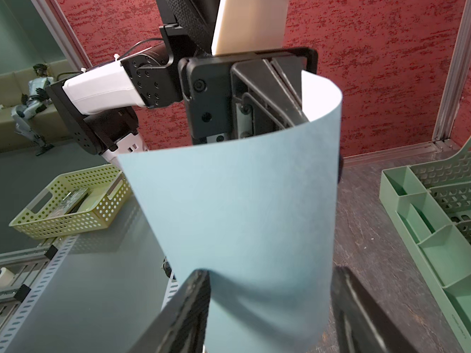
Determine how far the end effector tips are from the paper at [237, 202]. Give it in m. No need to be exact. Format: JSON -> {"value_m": 0.04}
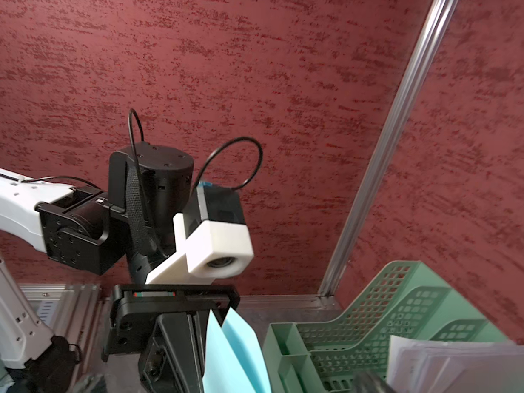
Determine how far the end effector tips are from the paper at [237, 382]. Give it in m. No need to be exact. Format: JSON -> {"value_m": 0.05}
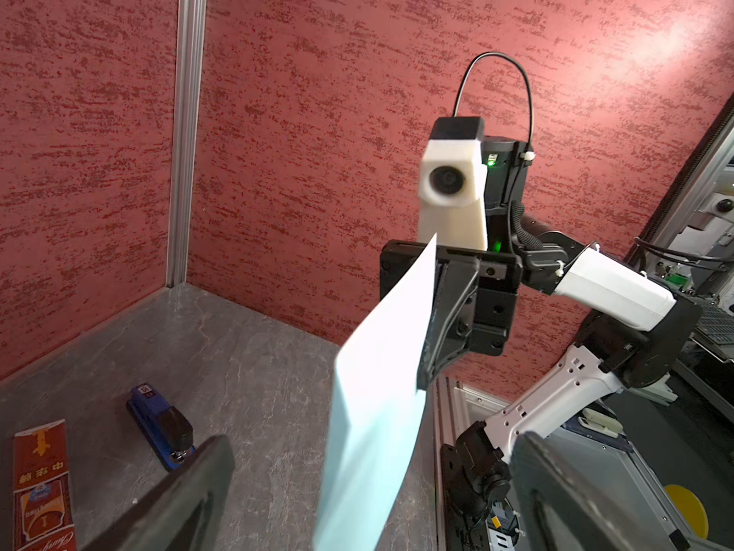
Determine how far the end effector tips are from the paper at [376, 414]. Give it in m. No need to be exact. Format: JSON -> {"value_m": 0.01}
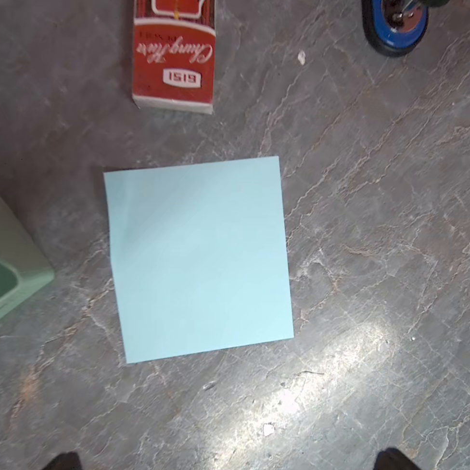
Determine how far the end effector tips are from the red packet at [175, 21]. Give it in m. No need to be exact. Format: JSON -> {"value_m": 0.21}
